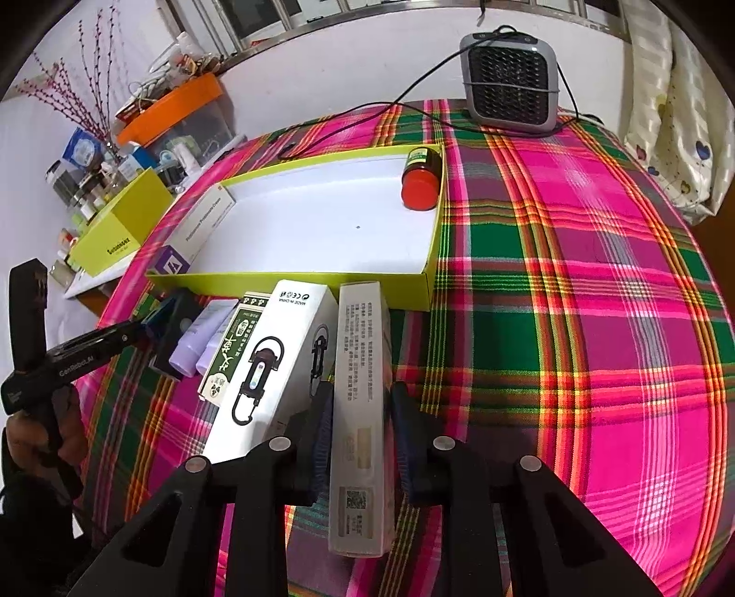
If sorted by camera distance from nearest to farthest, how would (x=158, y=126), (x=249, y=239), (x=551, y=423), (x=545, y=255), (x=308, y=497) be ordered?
1. (x=308, y=497)
2. (x=551, y=423)
3. (x=545, y=255)
4. (x=249, y=239)
5. (x=158, y=126)

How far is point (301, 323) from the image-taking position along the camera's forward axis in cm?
12.8

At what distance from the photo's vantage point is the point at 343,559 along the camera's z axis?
10.0 centimetres

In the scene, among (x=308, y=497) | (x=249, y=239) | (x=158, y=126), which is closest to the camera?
(x=308, y=497)

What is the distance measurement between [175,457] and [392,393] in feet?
0.553

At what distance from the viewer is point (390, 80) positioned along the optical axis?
1.582 ft

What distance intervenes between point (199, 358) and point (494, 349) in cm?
18.9

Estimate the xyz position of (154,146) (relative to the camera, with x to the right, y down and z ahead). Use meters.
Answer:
(-0.526, -0.421, 0.464)

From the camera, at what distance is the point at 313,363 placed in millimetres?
134

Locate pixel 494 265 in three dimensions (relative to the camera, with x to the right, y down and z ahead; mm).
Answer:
(82, -32, 167)

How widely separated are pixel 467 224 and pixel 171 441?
0.896 feet

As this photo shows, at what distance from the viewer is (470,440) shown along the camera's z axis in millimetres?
119

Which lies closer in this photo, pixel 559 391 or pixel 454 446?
pixel 454 446

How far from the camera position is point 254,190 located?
0.293m

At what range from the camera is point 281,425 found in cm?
11.4

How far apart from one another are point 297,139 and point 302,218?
0.870 feet

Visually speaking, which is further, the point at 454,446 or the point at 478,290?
the point at 478,290

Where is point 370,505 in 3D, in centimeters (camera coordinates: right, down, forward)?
(0.2, 6.7, 8.4)

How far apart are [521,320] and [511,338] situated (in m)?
0.013

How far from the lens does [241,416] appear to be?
0.359ft

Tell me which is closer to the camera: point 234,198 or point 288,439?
point 288,439

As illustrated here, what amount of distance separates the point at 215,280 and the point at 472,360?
0.185 metres

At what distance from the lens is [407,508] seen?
0.109m
